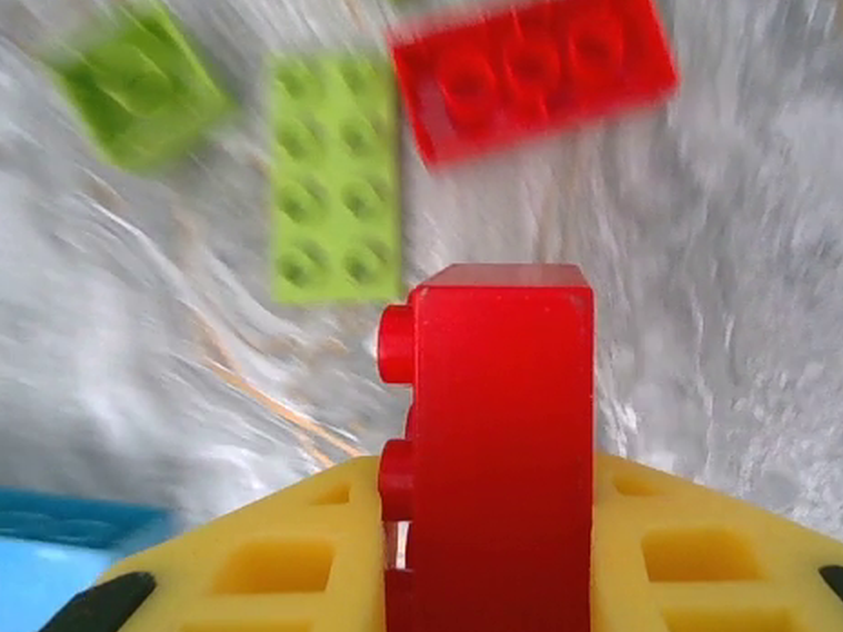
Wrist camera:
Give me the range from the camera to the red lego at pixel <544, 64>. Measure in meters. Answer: 0.171 m
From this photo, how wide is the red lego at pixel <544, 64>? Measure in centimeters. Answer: 3.1 cm
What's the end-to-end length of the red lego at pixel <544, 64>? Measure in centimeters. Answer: 6.3 cm
